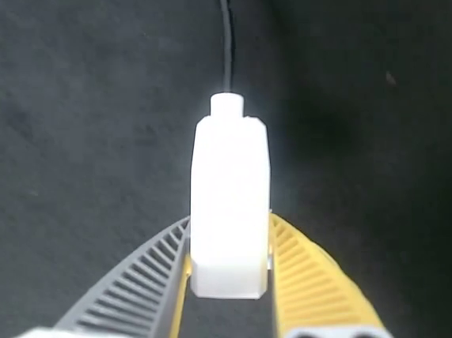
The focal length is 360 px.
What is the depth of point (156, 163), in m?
0.151
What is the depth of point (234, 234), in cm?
10.7
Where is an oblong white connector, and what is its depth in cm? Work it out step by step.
Pixel: (229, 174)
Edges: (228, 298), (231, 93)
Span in pixels = √((231 − 228)² + (298 − 93)²) = 205 px
Physical span ≈ 6.2 cm
Distance = focal length × physical span ÷ span in pixels = 360 × 6.2 ÷ 205 = 10.9 cm
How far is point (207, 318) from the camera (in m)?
0.169
